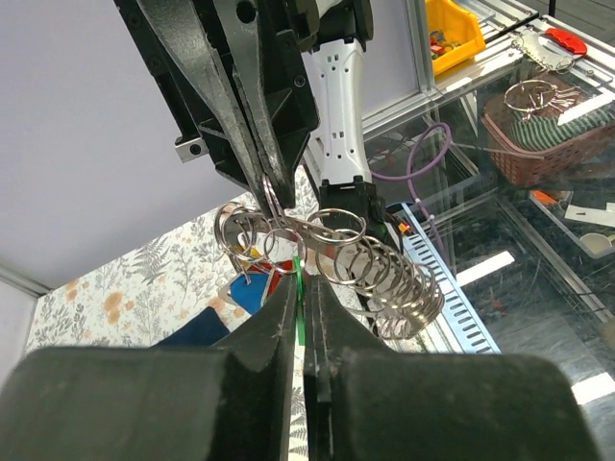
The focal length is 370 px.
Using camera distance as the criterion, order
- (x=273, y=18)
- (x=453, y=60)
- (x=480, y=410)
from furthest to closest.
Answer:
(x=453, y=60), (x=273, y=18), (x=480, y=410)

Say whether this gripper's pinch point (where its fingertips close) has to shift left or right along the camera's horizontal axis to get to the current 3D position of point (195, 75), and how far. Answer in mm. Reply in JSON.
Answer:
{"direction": "left", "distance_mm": 40}

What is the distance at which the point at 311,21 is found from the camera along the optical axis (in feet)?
0.961

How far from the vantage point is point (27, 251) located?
83.7cm

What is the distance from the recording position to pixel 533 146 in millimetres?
615

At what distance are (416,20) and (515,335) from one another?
561 mm

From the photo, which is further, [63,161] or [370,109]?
[370,109]

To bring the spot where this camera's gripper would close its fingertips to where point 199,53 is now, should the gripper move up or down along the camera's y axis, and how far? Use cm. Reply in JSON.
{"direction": "up", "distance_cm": 9.0}

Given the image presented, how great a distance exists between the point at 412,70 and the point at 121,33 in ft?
1.775

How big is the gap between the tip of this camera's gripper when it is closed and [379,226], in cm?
41.1

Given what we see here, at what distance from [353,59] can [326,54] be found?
1.46 inches

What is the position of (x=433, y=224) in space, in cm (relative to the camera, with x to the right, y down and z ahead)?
(20.0, -1.8, 60.0)

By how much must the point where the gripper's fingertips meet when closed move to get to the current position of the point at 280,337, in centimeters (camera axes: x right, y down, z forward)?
(-0.3, 0.4, -6.7)

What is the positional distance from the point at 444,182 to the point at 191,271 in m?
0.503

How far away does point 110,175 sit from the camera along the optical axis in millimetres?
759

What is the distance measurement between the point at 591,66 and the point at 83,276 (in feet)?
3.713

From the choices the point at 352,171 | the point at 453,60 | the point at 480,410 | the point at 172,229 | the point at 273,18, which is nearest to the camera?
the point at 480,410

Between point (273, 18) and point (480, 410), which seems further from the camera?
point (273, 18)

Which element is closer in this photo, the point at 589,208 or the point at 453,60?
the point at 589,208

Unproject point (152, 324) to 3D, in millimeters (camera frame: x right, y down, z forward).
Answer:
(-296, 167, 700)

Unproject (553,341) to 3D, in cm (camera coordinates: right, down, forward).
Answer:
(29.5, 12.8, 44.6)

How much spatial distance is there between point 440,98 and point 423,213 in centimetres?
29.8

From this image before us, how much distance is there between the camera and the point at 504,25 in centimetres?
82.6

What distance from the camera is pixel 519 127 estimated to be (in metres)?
0.648

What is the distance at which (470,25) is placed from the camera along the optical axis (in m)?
0.769

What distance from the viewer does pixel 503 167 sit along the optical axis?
613mm

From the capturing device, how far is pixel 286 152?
18.2 centimetres
